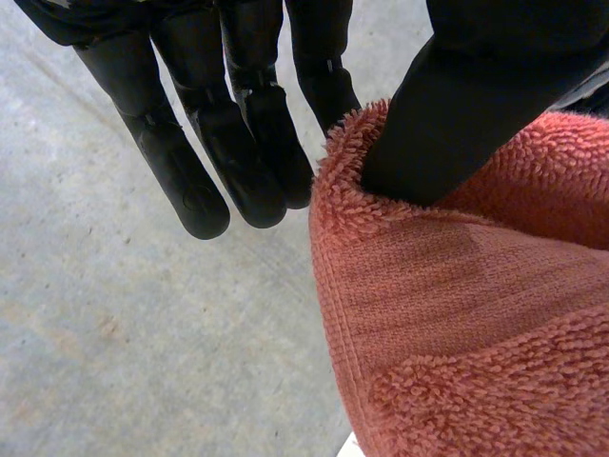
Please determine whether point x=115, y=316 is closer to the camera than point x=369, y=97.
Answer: yes
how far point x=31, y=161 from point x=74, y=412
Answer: Point x=31, y=161 and point x=74, y=412 are 0.403 m apart.
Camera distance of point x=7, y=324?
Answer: The depth at point x=7, y=324 is 0.543 m.
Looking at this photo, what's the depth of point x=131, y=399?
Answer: Relative to the camera, point x=131, y=399 sits at a depth of 0.555 m.
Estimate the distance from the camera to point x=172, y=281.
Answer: Point x=172, y=281 is at a depth of 0.616 m.
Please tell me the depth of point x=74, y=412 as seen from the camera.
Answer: From the lens, point x=74, y=412 is about 0.533 m away.
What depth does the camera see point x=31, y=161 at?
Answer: Seen from the camera, point x=31, y=161 lies at a depth of 0.612 m.
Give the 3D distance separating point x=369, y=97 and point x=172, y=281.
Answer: The straight-line distance between point x=369, y=97 and point x=172, y=281 is 0.565 m.
